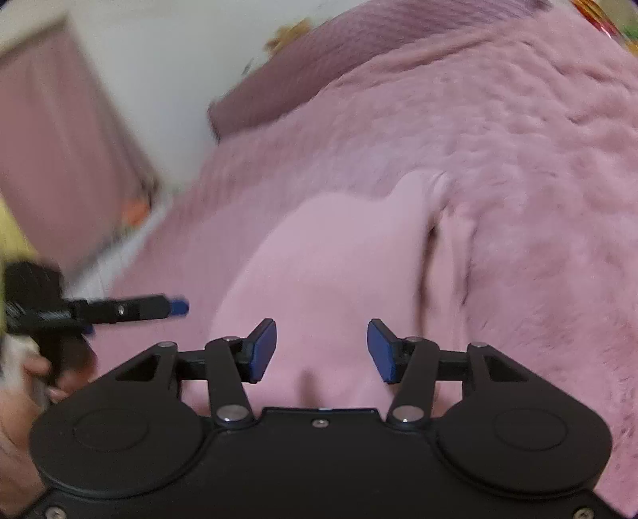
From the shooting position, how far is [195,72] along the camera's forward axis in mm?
1609

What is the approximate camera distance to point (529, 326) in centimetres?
15.8

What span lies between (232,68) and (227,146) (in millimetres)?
682

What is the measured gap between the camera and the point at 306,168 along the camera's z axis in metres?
0.864

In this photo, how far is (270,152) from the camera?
43.27 inches

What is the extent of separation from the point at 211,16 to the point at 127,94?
73.9cm

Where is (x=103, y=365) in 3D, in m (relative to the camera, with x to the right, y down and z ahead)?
(-0.479, 0.238, 0.494)

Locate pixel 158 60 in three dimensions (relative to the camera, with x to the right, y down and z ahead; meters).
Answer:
(-1.039, -1.269, 1.378)

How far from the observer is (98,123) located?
119.3 centimetres

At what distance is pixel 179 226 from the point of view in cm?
121.8

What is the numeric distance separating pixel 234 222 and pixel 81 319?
23.43 inches

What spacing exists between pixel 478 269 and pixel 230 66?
6.645 ft

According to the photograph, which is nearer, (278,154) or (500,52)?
(500,52)

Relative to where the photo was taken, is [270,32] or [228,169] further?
[270,32]

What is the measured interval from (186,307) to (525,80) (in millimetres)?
805

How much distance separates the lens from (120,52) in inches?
46.03

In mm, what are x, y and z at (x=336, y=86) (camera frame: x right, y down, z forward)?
(67, -715, 1095)

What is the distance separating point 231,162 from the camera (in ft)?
4.064

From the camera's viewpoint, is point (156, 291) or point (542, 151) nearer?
point (542, 151)

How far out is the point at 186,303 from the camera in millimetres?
294

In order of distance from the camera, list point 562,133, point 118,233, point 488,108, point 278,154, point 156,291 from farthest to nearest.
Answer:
point 118,233 > point 278,154 > point 156,291 > point 488,108 > point 562,133

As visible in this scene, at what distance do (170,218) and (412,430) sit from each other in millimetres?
1453

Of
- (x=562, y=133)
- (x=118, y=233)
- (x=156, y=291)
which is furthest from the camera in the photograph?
(x=118, y=233)
